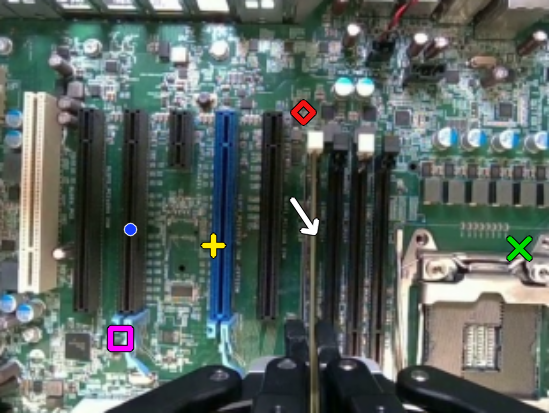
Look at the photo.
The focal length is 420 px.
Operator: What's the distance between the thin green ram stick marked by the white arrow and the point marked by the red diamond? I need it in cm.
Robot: 5.4 cm.
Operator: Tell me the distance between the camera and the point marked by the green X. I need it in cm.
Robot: 18.3 cm.
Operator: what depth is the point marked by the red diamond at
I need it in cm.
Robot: 18.8 cm.
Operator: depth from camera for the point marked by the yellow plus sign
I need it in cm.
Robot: 18.1 cm.
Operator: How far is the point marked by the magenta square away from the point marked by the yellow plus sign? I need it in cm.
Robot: 6.2 cm.
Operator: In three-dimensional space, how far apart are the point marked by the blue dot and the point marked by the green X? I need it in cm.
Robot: 17.1 cm.
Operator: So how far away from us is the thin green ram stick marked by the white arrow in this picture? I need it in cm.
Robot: 18.2 cm.
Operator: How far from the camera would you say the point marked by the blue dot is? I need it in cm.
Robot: 17.9 cm.
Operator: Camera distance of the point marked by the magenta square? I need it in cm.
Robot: 18.8 cm.
